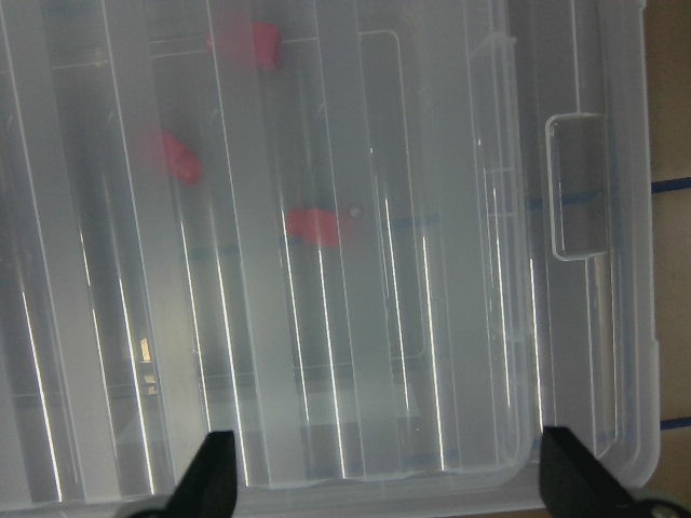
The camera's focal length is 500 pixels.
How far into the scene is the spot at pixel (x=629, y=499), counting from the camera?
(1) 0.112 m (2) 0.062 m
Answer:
(1) 0.112 m
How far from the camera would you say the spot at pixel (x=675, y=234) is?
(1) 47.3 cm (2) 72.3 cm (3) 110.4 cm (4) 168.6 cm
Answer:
(1) 47.3 cm
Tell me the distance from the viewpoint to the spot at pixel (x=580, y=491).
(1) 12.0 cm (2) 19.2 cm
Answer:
(1) 12.0 cm
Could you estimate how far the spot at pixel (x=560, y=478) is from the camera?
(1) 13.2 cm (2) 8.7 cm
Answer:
(1) 13.2 cm
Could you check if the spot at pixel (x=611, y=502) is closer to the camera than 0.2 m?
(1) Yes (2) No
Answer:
(1) Yes
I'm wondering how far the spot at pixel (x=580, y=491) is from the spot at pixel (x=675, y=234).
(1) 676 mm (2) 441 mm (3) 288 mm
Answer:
(2) 441 mm
